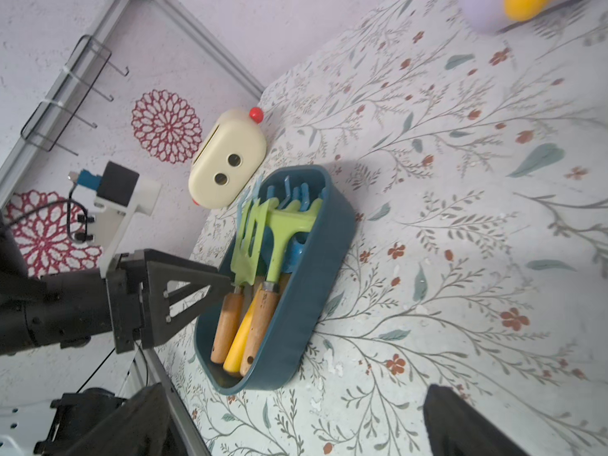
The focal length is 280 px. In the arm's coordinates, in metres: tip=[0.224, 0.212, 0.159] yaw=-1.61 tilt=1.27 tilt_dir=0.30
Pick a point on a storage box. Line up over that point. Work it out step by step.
Storage box: pixel (320, 277)
Going straight down, the gripper lands at: (470, 439)
Gap right in the picture ≈ -0.085 m
Gap up in the picture ≈ 0.133 m
Picture right, in the arm's axes = (cos(yaw), sin(yaw)) = (cos(-1.61), sin(-1.61)) = (-0.039, -0.999)
Picture up, in the arm's axes = (-sin(yaw), cos(yaw)) = (0.999, -0.039)
Move = gap right · picture right + gap up · picture up = -0.085 · (-0.039, -0.999) + 0.133 · (0.999, -0.039) = (0.136, 0.080) m
Goal = tip + move = (0.224, 0.212) + (0.136, 0.080) = (0.360, 0.292) m
Distance to move = √(0.136² + 0.080²) = 0.158 m
Already lined up (within 0.02 m)? 0.158 ≥ 0.02, so no
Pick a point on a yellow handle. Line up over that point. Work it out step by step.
Yellow handle: pixel (240, 342)
Going straight down, the gripper lands at: (470, 439)
Gap right in the picture ≈ -0.181 m
Gap up in the picture ≈ 0.088 m
Picture right, in the arm's axes = (cos(yaw), sin(yaw)) = (cos(-1.61), sin(-1.61)) = (-0.039, -0.999)
Picture up, in the arm's axes = (-sin(yaw), cos(yaw)) = (0.999, -0.039)
Move = gap right · picture right + gap up · picture up = -0.181 · (-0.039, -0.999) + 0.088 · (0.999, -0.039) = (0.095, 0.177) m
Goal = tip + move = (0.224, 0.212) + (0.095, 0.177) = (0.319, 0.389) m
Distance to move = √(0.095² + 0.177²) = 0.201 m
Already lined up (within 0.02 m)? 0.201 ≥ 0.02, so no
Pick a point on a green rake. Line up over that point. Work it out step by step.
Green rake: pixel (245, 247)
Going straight down, the gripper lands at: (470, 439)
Gap right in the picture ≈ -0.158 m
Gap up in the picture ≈ 0.183 m
Picture right, in the arm's axes = (cos(yaw), sin(yaw)) = (cos(-1.61), sin(-1.61)) = (-0.039, -0.999)
Picture up, in the arm's axes = (-sin(yaw), cos(yaw)) = (0.999, -0.039)
Move = gap right · picture right + gap up · picture up = -0.158 · (-0.039, -0.999) + 0.183 · (0.999, -0.039) = (0.189, 0.151) m
Goal = tip + move = (0.224, 0.212) + (0.189, 0.151) = (0.413, 0.363) m
Distance to move = √(0.189² + 0.151²) = 0.242 m
Already lined up (within 0.02 m)? 0.242 ≥ 0.02, so no
